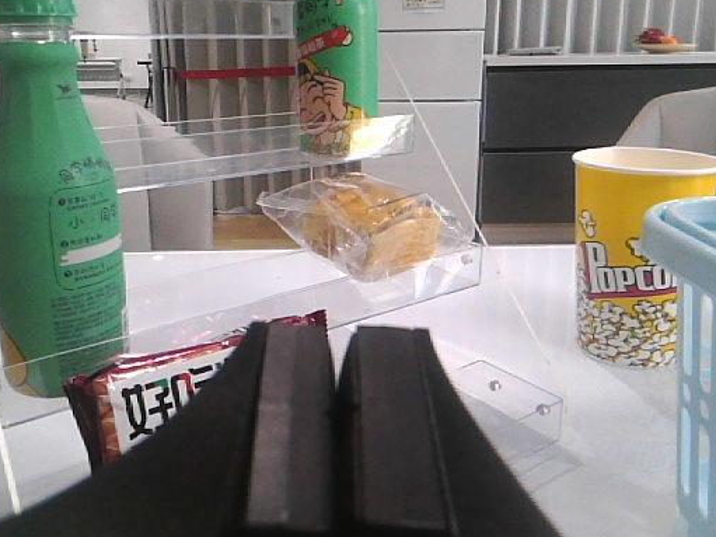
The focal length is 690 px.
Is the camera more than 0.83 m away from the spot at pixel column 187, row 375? no
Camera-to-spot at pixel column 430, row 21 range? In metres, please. 3.22 m
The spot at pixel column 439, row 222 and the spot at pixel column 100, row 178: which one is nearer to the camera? the spot at pixel column 100, row 178
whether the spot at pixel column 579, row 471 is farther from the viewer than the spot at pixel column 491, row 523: yes
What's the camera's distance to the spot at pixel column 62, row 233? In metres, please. 0.34 m
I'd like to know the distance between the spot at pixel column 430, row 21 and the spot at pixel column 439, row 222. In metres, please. 2.98 m
